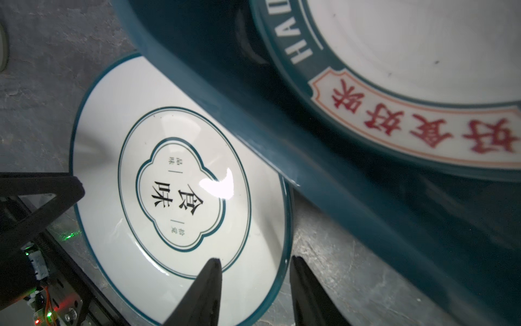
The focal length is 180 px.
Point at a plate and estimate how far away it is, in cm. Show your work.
Location: (185, 199)
Edges: (74, 127), (273, 300)
Span in pixels = √((273 − 74)² + (300 − 127)²) = 264 px
True span ≈ 21.4 cm
Distance = focal length × true span ÷ span in pixels = 180 × 21.4 ÷ 264 = 14.6 cm
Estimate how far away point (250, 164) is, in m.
0.12
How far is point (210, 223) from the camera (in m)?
0.14
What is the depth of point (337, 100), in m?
0.08
